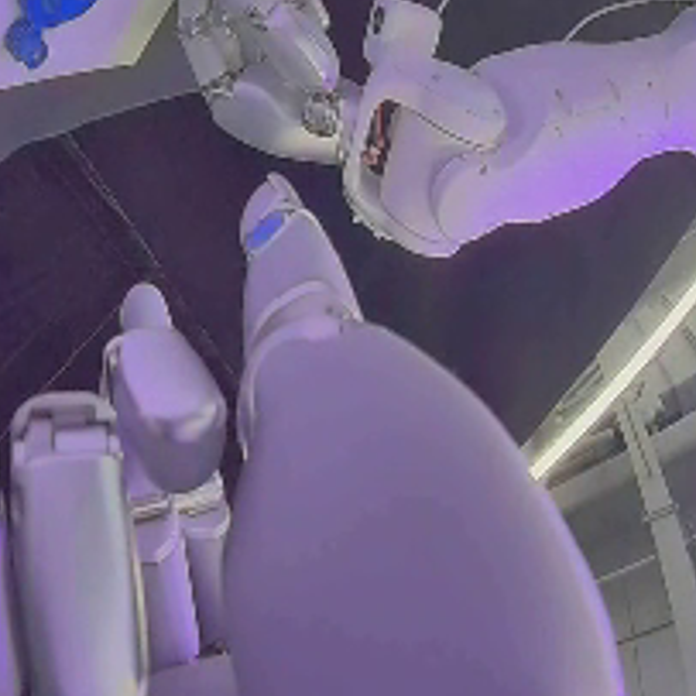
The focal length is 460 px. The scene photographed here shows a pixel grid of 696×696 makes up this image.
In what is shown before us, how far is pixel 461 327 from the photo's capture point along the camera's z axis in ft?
3.968

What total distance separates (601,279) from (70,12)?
55.15 inches

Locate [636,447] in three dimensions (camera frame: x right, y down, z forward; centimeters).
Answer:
(181.9, 47.1, 260.8)

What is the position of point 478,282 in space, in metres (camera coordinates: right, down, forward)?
(0.339, -0.135, 1.186)

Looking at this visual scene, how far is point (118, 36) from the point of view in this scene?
0.308 m

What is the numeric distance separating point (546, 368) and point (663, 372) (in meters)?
2.393

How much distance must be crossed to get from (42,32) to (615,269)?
4.747ft

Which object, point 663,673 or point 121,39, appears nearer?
point 121,39

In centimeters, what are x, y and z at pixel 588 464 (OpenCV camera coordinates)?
(166.8, 61.9, 295.8)

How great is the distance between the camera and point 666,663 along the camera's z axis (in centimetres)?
225.1

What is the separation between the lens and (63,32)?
24.3cm

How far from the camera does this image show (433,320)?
3.889 feet

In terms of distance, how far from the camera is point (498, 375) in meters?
1.272

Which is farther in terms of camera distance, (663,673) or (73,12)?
(663,673)

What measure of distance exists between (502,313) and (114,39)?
1.101 m

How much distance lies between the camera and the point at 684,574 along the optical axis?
2025 millimetres

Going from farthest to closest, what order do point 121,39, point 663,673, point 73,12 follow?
point 663,673
point 121,39
point 73,12

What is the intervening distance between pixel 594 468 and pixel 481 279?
233.6 centimetres

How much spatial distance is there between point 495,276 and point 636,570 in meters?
2.381

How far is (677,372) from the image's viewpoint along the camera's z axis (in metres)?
2.956

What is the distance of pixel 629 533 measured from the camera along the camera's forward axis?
260.2 cm

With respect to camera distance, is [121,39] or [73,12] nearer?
[73,12]

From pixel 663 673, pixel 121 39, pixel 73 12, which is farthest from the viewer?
pixel 663 673
